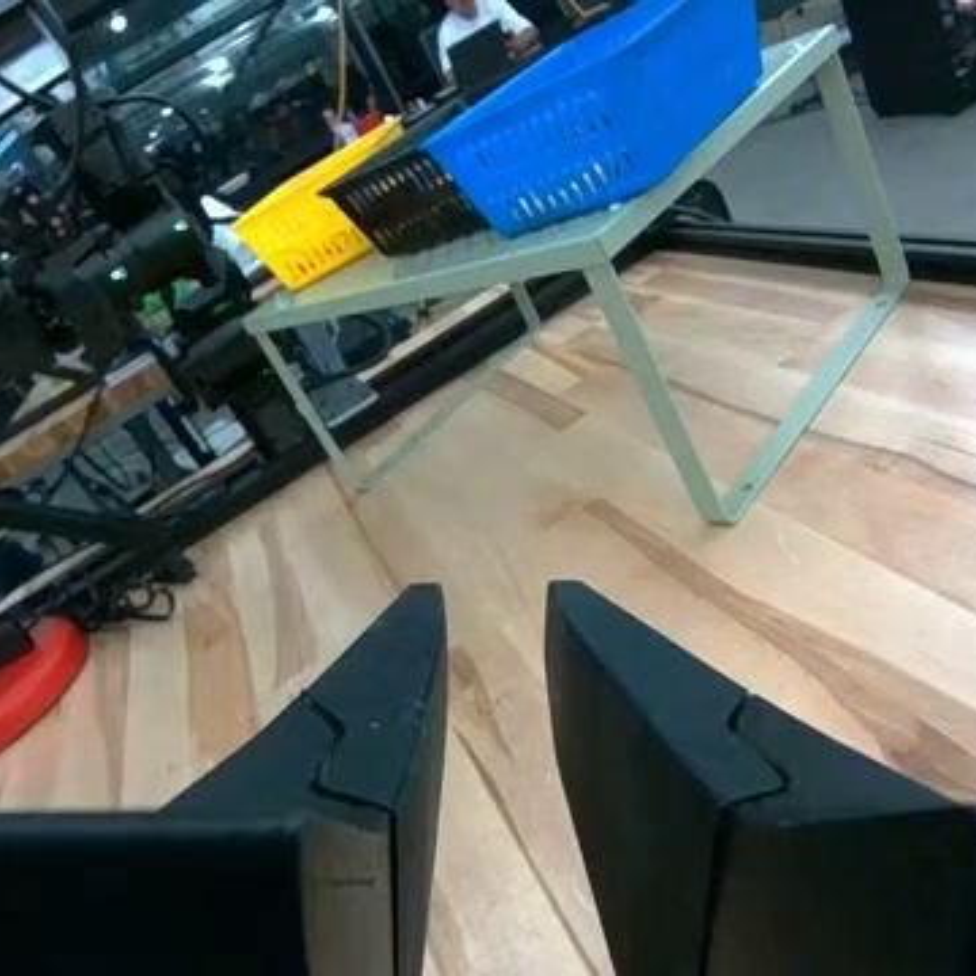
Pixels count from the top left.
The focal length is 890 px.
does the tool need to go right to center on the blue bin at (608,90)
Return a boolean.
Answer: True
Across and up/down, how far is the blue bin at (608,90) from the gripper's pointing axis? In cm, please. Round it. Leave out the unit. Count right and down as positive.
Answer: [7, -8]
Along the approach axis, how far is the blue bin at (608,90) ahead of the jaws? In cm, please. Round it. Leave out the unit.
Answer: 33
